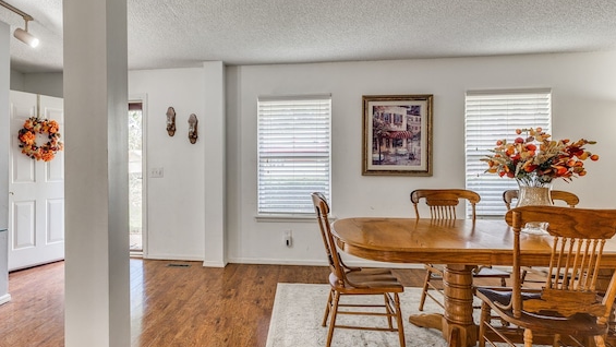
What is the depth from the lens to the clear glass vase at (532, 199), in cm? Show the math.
Edge pixels: (535, 185), (535, 234)
Physical size across the line of sight ≈ 29.7 cm
Size in pixels = 234 − 185 = 49 px
Focal length ≈ 330 px
Distance = focal length × physical size / size in pixels = 330 × 29.7 / 49 = 200.0 cm
